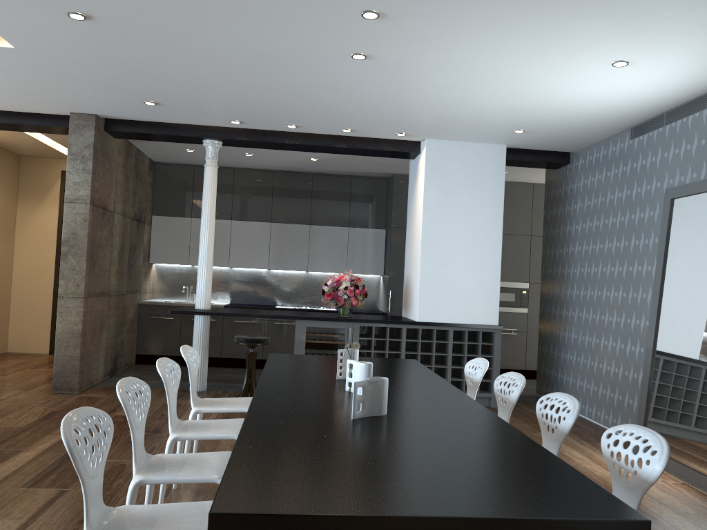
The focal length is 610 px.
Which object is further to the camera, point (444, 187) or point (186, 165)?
point (186, 165)

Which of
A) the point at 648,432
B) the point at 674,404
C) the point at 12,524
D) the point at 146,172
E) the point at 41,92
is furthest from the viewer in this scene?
the point at 146,172

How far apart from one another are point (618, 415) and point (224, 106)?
16.1 ft

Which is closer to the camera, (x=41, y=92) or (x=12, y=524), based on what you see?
(x=12, y=524)

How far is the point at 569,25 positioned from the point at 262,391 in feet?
9.43

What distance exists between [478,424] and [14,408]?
4778 millimetres

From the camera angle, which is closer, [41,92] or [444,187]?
[41,92]

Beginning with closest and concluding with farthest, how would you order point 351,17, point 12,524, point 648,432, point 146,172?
point 648,432 → point 12,524 → point 351,17 → point 146,172

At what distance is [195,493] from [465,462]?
2208 millimetres

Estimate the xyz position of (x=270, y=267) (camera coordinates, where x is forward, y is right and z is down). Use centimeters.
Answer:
(937, -127, 4)

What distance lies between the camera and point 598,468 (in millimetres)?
4725

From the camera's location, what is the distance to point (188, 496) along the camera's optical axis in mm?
3687

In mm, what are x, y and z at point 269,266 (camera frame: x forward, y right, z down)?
(9365, -1283, 16)

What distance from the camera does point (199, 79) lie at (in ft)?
17.1

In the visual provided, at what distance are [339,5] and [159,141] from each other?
166 inches

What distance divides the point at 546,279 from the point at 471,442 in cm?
581

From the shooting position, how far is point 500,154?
6.98 m

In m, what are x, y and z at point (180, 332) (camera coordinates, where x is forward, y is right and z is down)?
(8.84, -2.50, 0.97)

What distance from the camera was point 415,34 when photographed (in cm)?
404

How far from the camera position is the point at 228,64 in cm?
481

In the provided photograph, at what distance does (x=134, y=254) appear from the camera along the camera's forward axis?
8399 mm

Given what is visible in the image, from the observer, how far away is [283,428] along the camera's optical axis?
249 cm

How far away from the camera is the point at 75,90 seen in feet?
18.7
